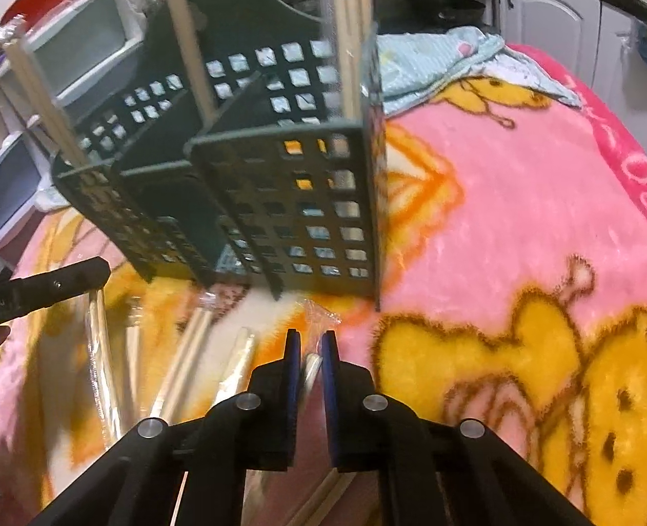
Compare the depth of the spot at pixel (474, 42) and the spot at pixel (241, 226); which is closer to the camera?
the spot at pixel (241, 226)
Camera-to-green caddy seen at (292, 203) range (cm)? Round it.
12 cm
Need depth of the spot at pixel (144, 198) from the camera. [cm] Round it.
13 cm
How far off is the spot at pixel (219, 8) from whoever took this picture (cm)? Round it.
11 cm
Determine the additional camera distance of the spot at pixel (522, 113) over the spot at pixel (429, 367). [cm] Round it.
10 cm
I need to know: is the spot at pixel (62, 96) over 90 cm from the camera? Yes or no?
no
